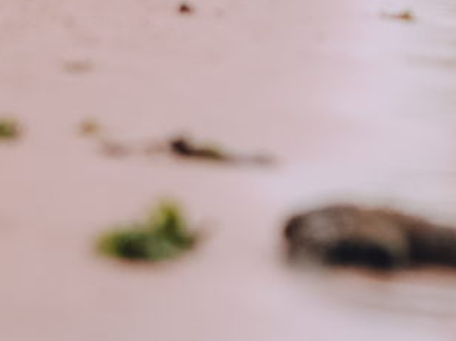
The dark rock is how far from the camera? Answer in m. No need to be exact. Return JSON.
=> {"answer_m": 1.4}
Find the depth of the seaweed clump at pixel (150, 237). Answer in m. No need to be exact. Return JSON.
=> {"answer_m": 1.4}
